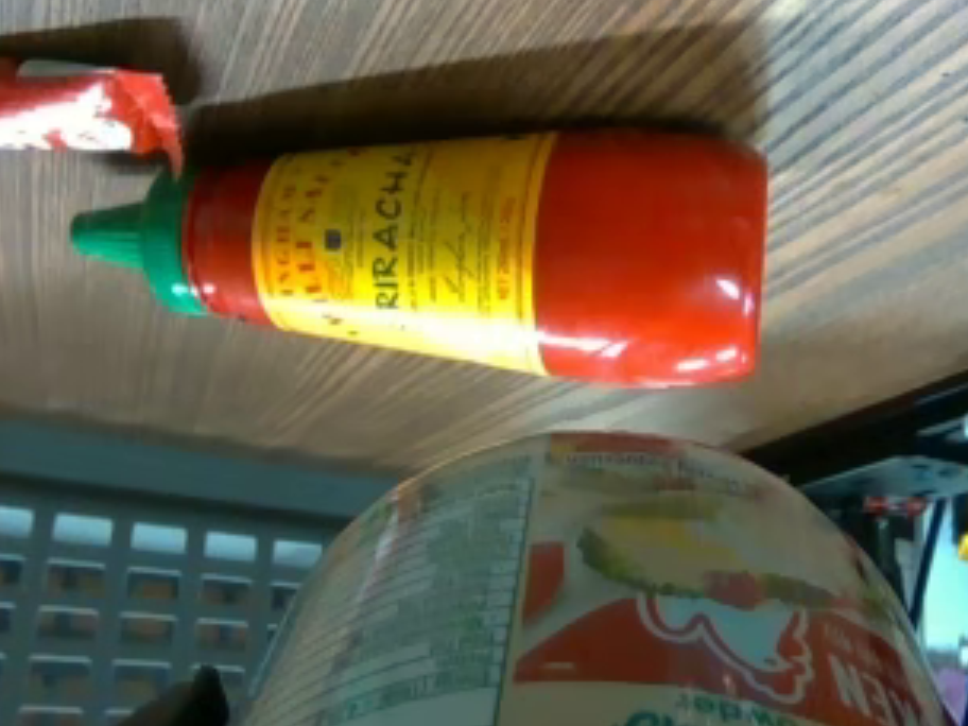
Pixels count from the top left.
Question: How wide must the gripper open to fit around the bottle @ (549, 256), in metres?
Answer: My estimate is 0.048 metres.

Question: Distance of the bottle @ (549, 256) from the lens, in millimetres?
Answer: It's about 228 millimetres away.

